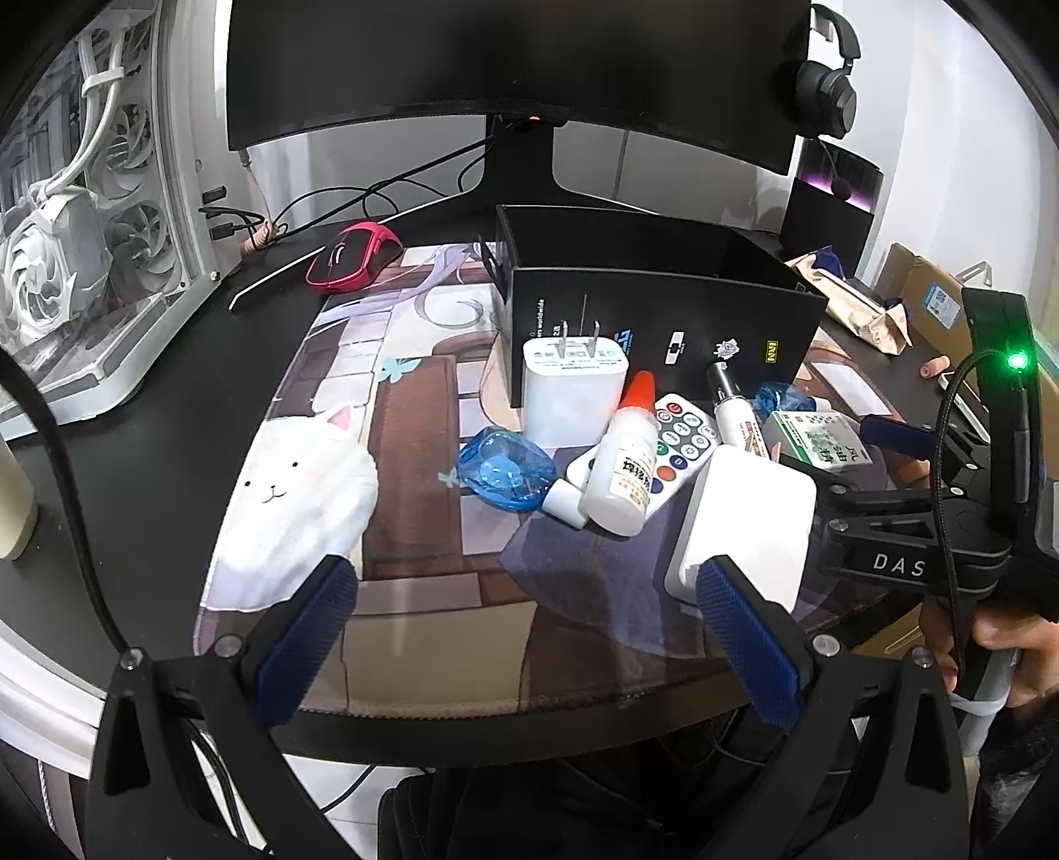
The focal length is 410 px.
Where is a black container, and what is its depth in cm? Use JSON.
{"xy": [670, 288], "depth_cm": 16.4}
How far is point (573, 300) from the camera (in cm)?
16.5
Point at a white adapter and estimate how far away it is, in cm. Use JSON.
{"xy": [571, 378], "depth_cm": 15.6}
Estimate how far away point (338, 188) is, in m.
0.466
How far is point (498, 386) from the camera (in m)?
0.212
